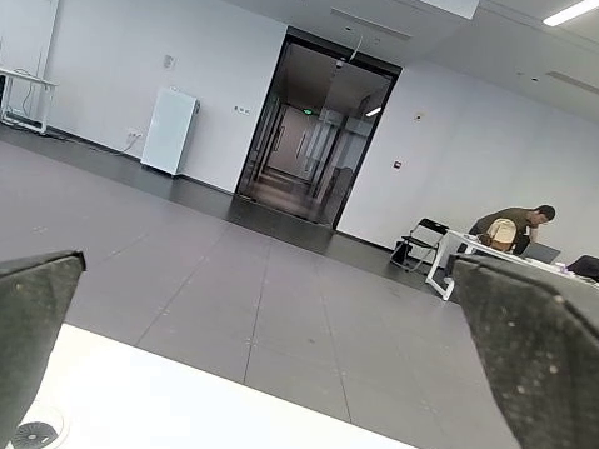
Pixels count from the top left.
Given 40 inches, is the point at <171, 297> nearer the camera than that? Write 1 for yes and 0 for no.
0
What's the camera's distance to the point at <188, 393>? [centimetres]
I'd estimate 35.9 centimetres.
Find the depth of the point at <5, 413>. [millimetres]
Roughly 59 millimetres from the viewpoint.
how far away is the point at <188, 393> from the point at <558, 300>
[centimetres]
36.5 centimetres
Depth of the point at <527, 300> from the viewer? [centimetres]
Close to 7.0 centimetres.
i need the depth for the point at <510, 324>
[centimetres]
The depth is 7.3 centimetres.
